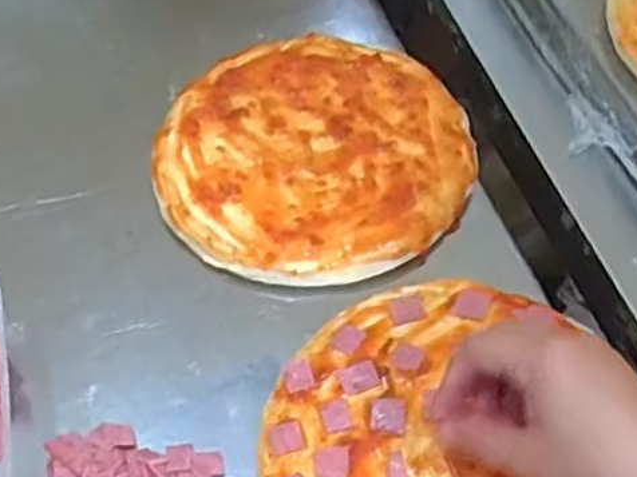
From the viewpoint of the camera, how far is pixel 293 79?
580 mm

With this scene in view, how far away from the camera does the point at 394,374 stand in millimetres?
447

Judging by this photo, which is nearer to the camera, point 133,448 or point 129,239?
point 133,448

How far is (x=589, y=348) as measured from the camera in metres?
0.352

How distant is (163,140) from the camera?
55.1 centimetres

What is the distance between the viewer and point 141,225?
532 mm

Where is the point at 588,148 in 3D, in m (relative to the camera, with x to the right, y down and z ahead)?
(0.166, -0.054, 0.536)

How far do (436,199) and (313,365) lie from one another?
0.432ft

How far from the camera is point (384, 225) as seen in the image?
505mm

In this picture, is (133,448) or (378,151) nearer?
(133,448)

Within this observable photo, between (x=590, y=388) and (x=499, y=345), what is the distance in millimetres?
45

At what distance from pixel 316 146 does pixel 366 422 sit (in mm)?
194

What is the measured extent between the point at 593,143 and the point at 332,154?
0.160 m

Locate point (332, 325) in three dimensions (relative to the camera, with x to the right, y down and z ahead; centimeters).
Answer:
(0.8, 5.0, 47.9)

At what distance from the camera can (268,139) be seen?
0.551 metres

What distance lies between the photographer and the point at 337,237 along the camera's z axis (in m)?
0.503

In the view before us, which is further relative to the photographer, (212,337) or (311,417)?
(212,337)

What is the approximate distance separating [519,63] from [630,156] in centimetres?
12.2

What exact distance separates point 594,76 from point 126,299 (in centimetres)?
31.7

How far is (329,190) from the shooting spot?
525 mm

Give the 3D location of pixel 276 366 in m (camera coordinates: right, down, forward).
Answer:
(-0.024, 0.074, 0.475)
